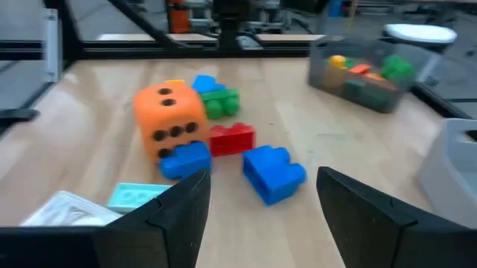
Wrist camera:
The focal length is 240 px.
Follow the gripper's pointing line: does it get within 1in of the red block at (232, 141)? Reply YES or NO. NO.
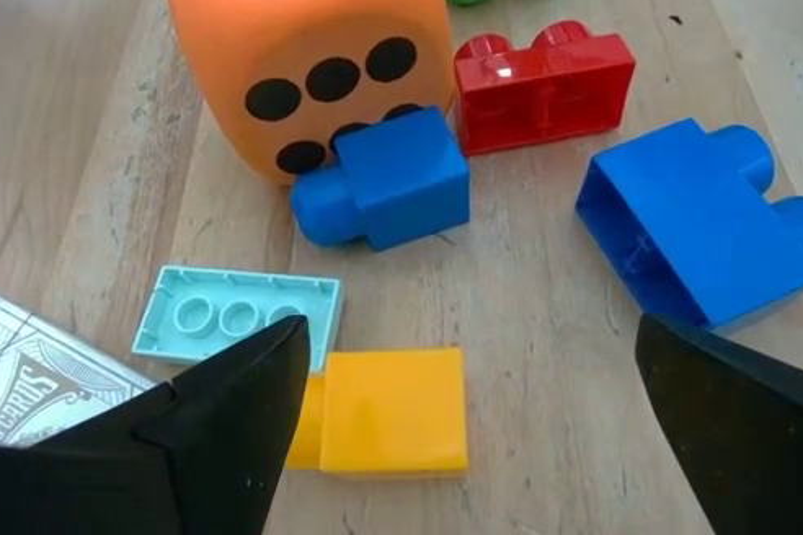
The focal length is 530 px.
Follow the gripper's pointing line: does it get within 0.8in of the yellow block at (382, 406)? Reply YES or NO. NO.
